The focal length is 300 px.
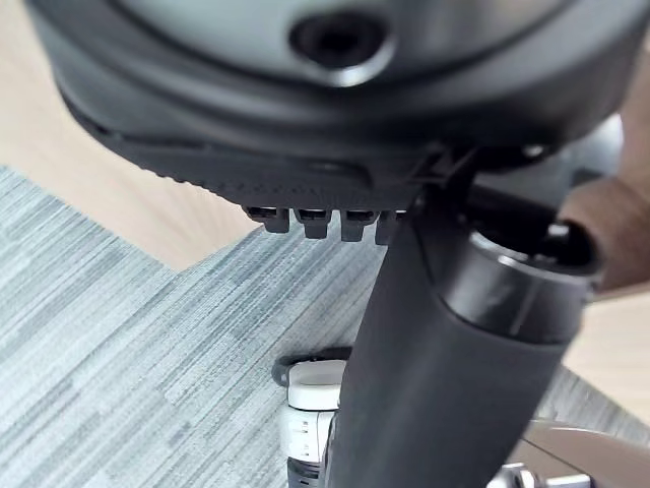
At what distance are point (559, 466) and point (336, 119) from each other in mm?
201

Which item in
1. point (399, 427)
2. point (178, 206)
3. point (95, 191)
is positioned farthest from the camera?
point (178, 206)

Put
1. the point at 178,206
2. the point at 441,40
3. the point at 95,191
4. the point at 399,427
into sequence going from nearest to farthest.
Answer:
the point at 441,40
the point at 399,427
the point at 95,191
the point at 178,206

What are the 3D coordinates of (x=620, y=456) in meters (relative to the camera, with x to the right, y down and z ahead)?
(0.145, 0.101, 0.153)

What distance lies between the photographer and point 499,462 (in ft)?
0.179

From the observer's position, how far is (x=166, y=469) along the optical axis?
523mm

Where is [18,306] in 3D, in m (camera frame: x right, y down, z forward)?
(-0.589, 0.083, 0.547)

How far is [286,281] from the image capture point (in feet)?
2.024

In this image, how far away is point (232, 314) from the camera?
591 mm

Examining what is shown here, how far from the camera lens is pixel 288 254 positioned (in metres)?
0.629

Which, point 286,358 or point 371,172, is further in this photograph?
point 286,358

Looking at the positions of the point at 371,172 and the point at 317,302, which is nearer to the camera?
the point at 371,172

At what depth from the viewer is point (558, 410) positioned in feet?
1.989

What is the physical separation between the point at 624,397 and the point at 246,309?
77.1cm

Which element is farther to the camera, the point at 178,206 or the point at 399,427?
the point at 178,206

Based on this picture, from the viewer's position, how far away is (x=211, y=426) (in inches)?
21.49

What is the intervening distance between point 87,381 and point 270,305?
34.1cm

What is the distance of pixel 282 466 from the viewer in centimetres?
54.4

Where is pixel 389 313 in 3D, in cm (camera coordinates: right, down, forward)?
(1.0, 1.1, 6.1)

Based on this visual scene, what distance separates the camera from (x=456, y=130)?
44mm

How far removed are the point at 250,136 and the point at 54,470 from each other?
29.63 inches

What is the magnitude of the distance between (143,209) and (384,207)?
0.352 metres

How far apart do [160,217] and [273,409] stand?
39.3cm
